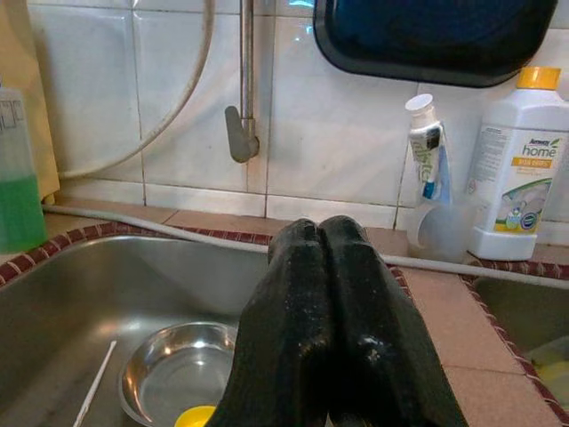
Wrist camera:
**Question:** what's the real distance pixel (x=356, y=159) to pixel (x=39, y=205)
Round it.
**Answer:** approximately 40 centimeters

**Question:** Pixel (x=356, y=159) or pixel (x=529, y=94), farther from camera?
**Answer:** pixel (x=356, y=159)

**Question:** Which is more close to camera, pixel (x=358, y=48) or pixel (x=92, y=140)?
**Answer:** pixel (x=358, y=48)

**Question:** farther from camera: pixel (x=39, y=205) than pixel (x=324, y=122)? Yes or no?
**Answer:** no

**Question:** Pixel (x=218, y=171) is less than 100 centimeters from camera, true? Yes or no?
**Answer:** yes

